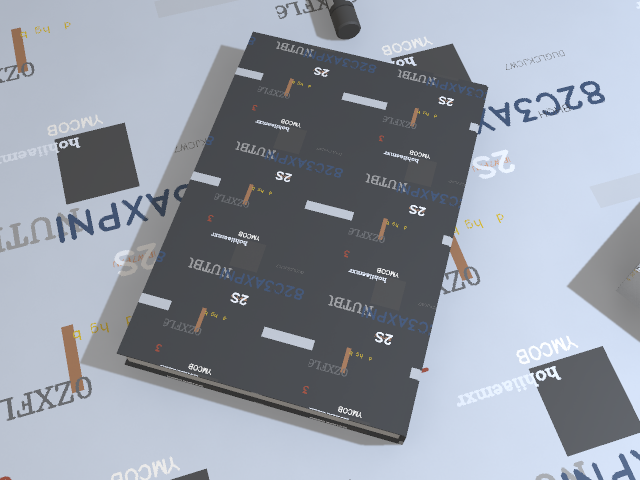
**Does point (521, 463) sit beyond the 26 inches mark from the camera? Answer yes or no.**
No.

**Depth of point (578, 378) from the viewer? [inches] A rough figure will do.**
Looks like 14 inches.

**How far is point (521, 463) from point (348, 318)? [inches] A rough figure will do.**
Best guess: 4 inches.

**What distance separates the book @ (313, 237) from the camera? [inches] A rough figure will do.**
It's 15 inches away.

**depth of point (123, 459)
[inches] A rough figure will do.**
13 inches or so.

